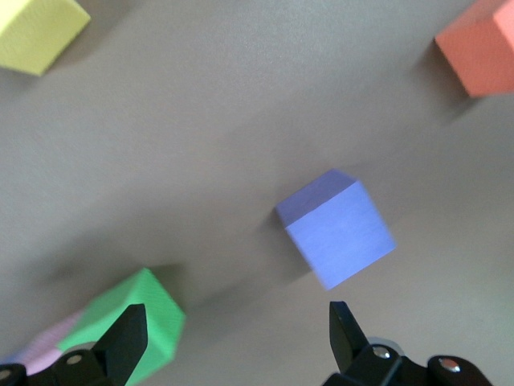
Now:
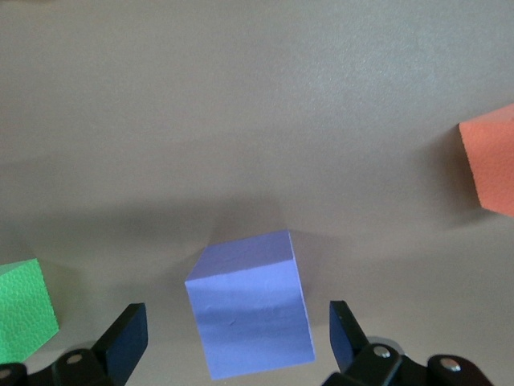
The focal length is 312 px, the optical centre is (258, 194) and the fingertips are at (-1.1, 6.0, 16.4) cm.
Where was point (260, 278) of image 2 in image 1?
[338, 204]
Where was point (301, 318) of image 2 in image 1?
[377, 221]
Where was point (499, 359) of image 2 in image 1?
out of view
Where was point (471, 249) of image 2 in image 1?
[472, 131]
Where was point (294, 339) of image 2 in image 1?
[376, 239]
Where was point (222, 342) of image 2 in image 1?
[327, 260]
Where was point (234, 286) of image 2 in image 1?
[323, 216]
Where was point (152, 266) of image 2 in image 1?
[241, 236]
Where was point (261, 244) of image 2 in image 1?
[322, 183]
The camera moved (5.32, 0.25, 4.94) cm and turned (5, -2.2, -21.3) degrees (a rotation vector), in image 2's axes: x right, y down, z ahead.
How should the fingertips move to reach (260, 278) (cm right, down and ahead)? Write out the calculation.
Match in image 1: (338, 204)
Lens distortion: small
With the camera's turn undone = (338, 204) rotated by (-5, 2.2, 21.3) degrees = (337, 262)
Disparity in x = 337 - 260 = 77 px
Pixels from centre = 337 - 258 = 79 px
Depth = (focal length * move right - pixels from centre * move ahead) / disparity = (312 * 5.32 - 79 * 4.94) / 77 = (1659.84 - 390.26) / 77 = 1269.58 / 77 = 16.5 cm
Right of the camera = (x - centre x) * depth / focal length = (260 - 258) * 16.5 / 312 = 0.1 cm
Down from the camera = (y - centre y) * depth / focal length = (278 - 194) * 16.5 / 312 = 4.4 cm
Offset = (right, down, depth) - fingertips = (0.1, 4.4, 16.5) - (-1.1, 6.0, 16.4) = (1.2, -1.6, 0.1) cm
Would the fingertips close on that exact spot? maybe
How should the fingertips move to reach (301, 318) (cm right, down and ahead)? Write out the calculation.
Match in image 1: (377, 221)
Lens distortion: small
With the camera's turn undone = (377, 221) rotated by (-5, 2.2, 21.3) degrees = (369, 294)
Disparity in x = 369 - 301 = 68 px
Pixels from centre = 369 - 258 = 111 px
Depth = (focal length * move right - pixels from centre * move ahead) / disparity = (312 * 5.32 - 111 * 4.94) / 68 = (1659.84 - 548.34) / 68 = 1111.5 / 68 = 16.3 cm
Right of the camera = (x - centre x) * depth / focal length = (301 - 258) * 16.3 / 312 = 2.2 cm
Down from the camera = (y - centre y) * depth / focal length = (318 - 194) * 16.3 / 312 = 6.5 cm
Offset = (right, down, depth) - fingertips = (2.2, 6.5, 16.3) - (-1.1, 6.0, 16.4) = (3.3, 0.5, -0.1) cm
Would the fingertips close on that exact spot? maybe
